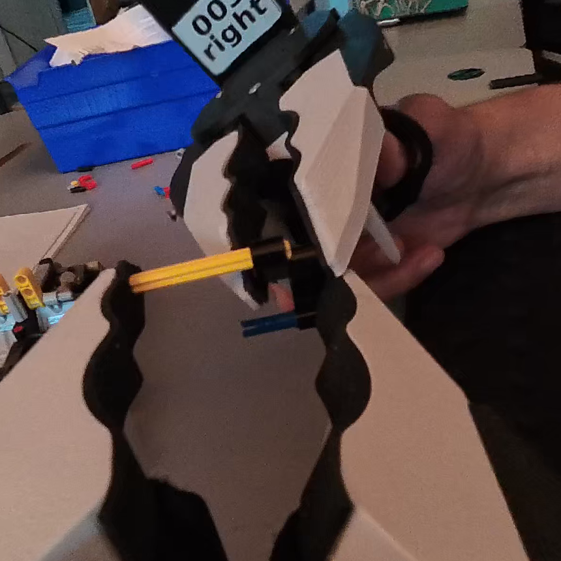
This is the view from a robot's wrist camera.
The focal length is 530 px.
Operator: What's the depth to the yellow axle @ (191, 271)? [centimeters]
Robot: 12.5 cm
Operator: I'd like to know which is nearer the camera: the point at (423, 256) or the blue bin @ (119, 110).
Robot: the point at (423, 256)
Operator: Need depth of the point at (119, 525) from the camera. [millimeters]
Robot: 66 mm
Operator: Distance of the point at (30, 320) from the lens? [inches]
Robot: 10.8 in
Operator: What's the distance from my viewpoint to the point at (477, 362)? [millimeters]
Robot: 229 mm
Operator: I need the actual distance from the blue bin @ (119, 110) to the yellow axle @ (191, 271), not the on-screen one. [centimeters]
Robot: 46.5 cm
